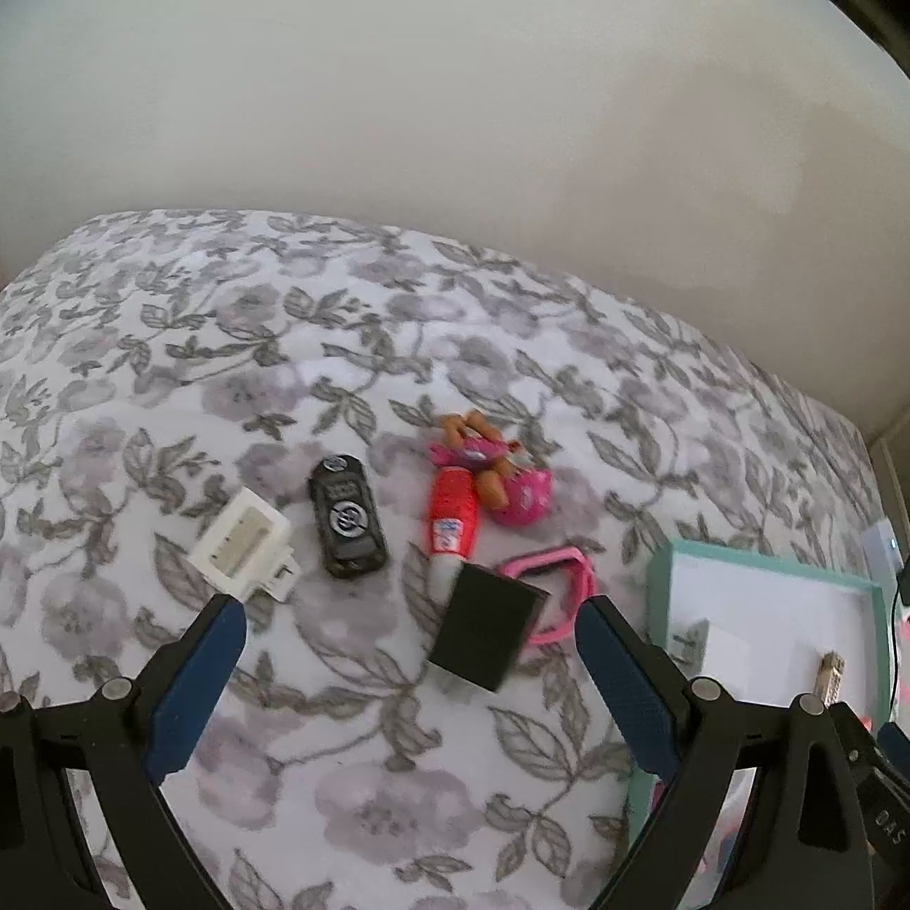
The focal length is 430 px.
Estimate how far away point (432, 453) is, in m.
0.259
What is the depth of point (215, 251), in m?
0.393
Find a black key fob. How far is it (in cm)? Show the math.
Location: (353, 544)
Edges: (316, 523), (375, 508)
Size in the image = sqrt((375 - 316)**2 + (523 - 508)**2) = 61 px
Physical size ~ 3.2 cm
Depth = focal length * physical size / size in the image = 430 * 3.2 / 61 = 22.6 cm
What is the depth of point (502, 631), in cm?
17.5
